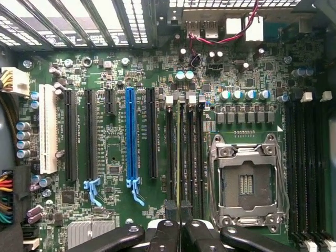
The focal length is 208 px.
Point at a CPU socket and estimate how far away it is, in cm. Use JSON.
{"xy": [246, 184], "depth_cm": 21.5}
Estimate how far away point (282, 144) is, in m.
0.219
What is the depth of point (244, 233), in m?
0.086
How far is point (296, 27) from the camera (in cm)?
20.1
